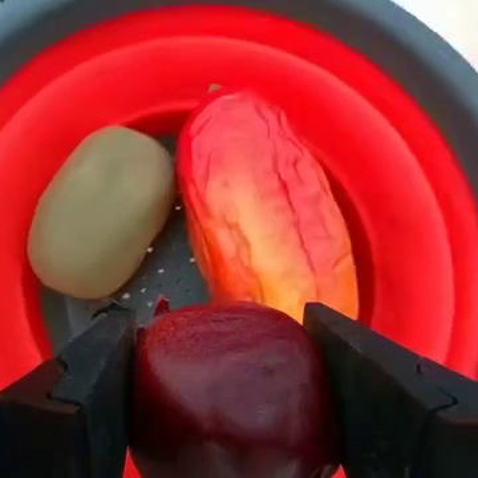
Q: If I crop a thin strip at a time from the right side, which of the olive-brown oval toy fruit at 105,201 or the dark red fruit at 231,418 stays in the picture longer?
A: the olive-brown oval toy fruit
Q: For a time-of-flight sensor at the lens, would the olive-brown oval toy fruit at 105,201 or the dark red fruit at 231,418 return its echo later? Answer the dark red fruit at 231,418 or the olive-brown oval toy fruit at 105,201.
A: the olive-brown oval toy fruit
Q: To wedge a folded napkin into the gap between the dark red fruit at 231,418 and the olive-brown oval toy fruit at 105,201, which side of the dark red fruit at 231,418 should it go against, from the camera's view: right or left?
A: left
